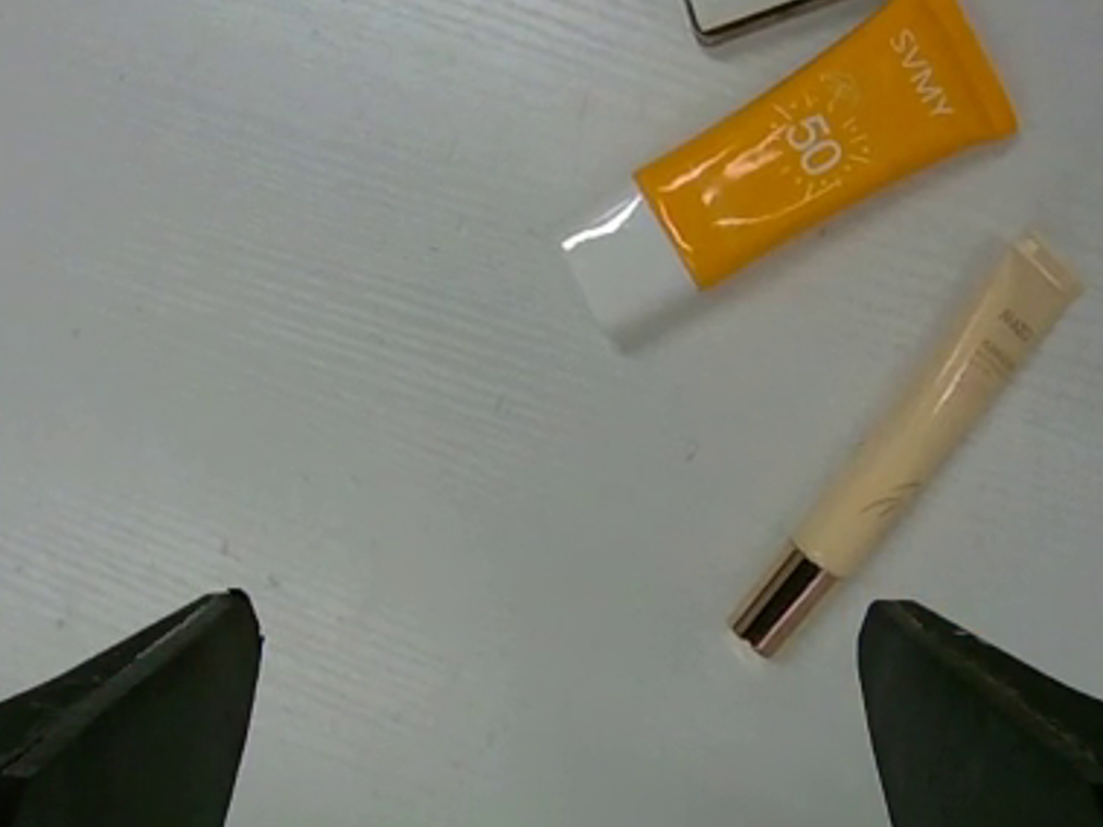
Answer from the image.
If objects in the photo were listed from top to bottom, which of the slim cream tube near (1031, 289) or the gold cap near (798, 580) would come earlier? the slim cream tube
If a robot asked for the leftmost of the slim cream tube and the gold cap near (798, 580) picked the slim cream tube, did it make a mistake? yes
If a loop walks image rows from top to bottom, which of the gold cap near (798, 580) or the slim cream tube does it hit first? the slim cream tube
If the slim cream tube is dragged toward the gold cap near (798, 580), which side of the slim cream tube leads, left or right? left
